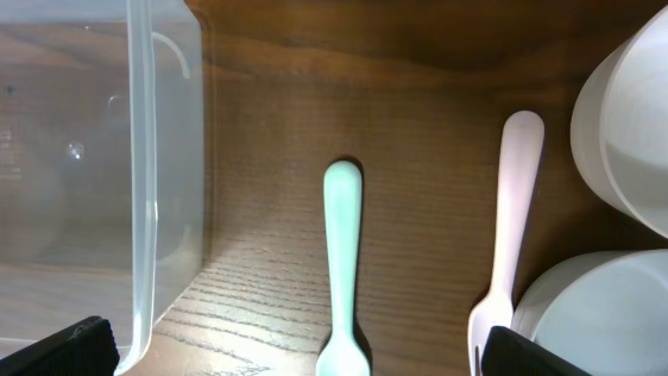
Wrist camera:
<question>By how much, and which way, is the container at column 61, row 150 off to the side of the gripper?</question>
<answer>Should be 15.3 centimeters to the left.</answer>
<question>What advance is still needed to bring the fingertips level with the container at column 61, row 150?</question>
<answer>Approximately 17.2 centimeters.</answer>
